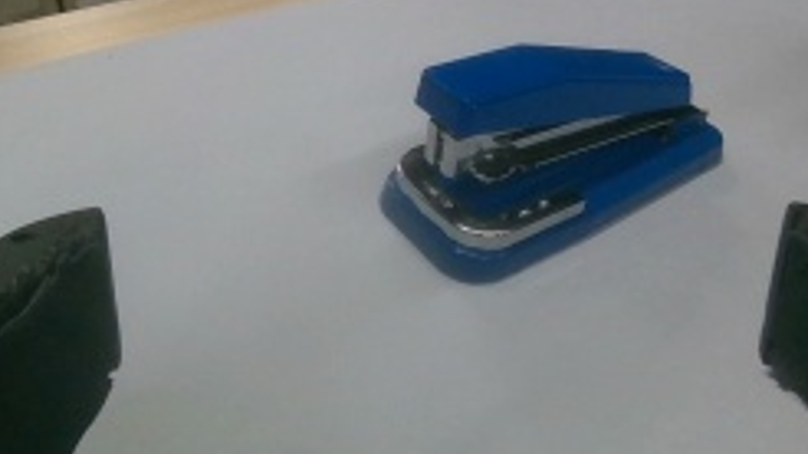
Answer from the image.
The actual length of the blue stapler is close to 4.5 in.
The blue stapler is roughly 2.6 in across.
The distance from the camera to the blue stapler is 9.6 in.
